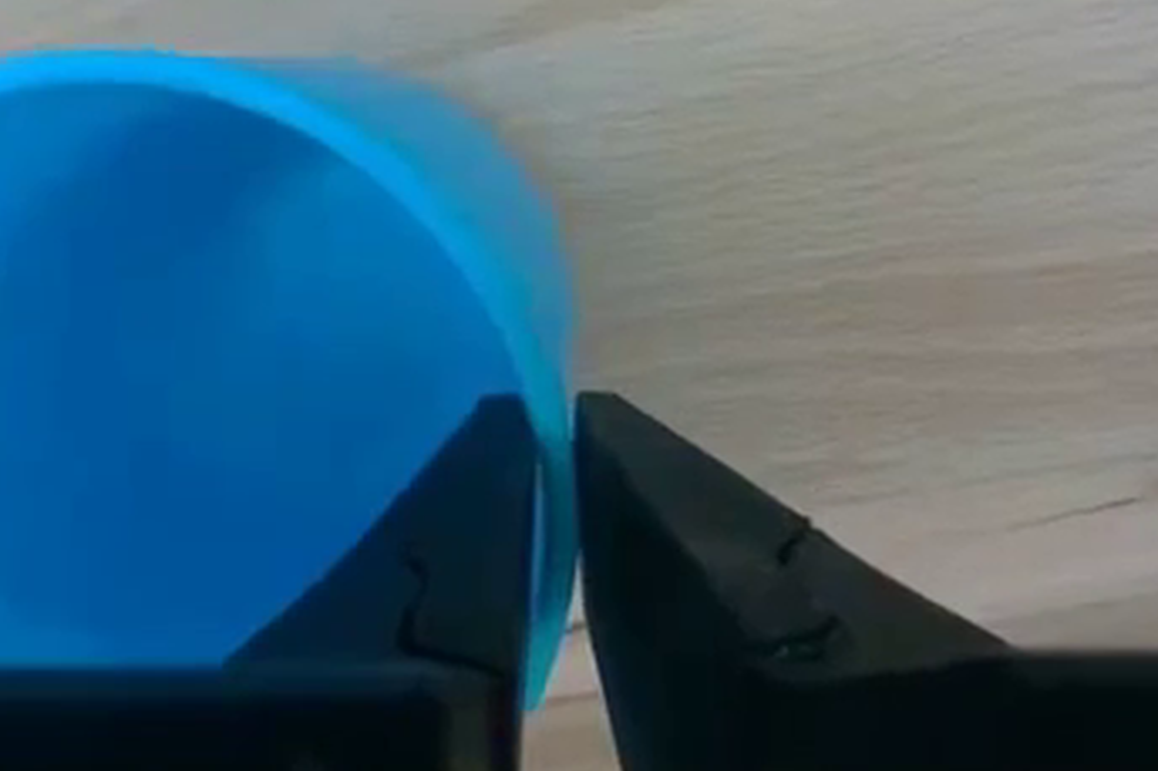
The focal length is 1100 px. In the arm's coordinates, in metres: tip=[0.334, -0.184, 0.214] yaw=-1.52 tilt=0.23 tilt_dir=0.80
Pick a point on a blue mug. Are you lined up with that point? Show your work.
Blue mug: pixel (149, 291)
Where the gripper would land: (578, 266)
Gap right in the picture ~ -0.059 m
Gap up in the picture ~ 0.003 m
Picture right, in the arm's axes = (cos(yaw), sin(yaw)) = (cos(-1.52), sin(-1.52)) = (0.051, -0.999)
Picture up, in the arm's axes = (-sin(yaw), cos(yaw)) = (0.999, 0.051)
Move = gap right * picture right + gap up * picture up = -0.059 * (0.051, -0.999) + 0.003 * (0.999, 0.051) = (0.000, 0.059) m
New position = tip + move = (0.334, -0.184) + (0.000, 0.059) = (0.334, -0.125) m
Length of the move = sqrt(0.000**2 + 0.059**2) = 0.059 m
Lined up (within 0.02 m)? 0.059 >= 0.02, so no
